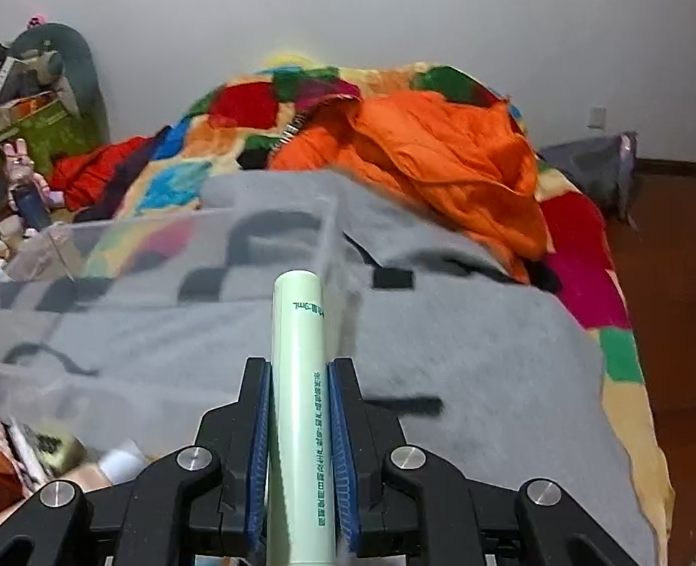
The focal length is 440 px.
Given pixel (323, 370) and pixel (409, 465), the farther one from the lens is pixel (323, 370).
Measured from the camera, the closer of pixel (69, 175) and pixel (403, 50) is pixel (69, 175).
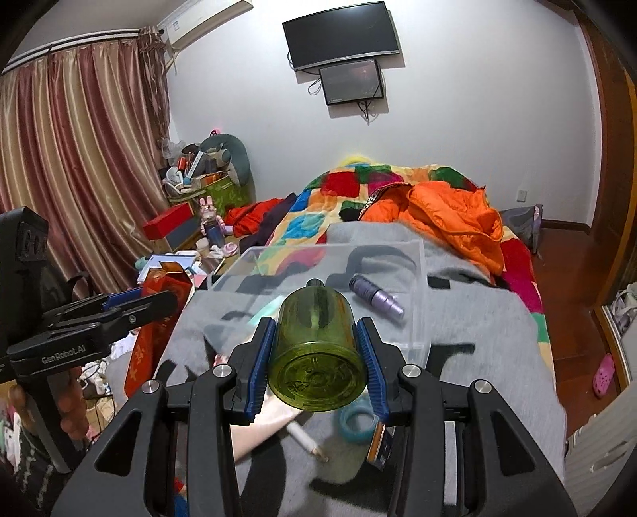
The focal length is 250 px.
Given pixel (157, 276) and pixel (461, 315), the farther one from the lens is pixel (461, 315).
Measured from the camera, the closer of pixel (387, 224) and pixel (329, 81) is pixel (387, 224).
